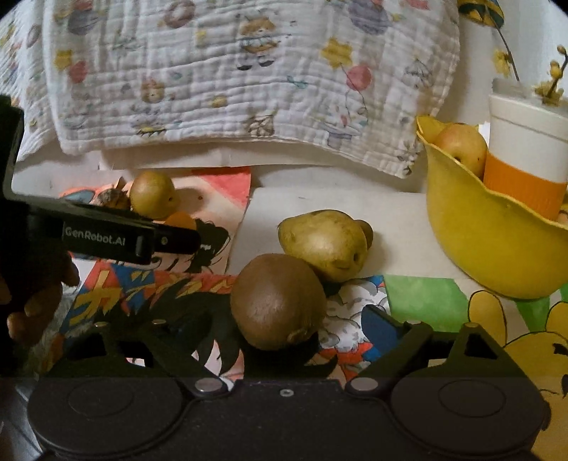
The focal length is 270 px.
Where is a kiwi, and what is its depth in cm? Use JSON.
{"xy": [279, 304], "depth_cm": 13.8}
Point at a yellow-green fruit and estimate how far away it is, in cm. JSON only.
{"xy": [326, 239], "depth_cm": 17.1}
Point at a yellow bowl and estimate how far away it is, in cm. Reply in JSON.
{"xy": [511, 250], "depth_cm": 13.0}
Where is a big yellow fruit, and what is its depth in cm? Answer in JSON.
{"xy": [154, 199], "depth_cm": 25.2}
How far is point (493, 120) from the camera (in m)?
0.140
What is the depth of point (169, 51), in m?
0.197
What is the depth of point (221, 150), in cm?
27.9
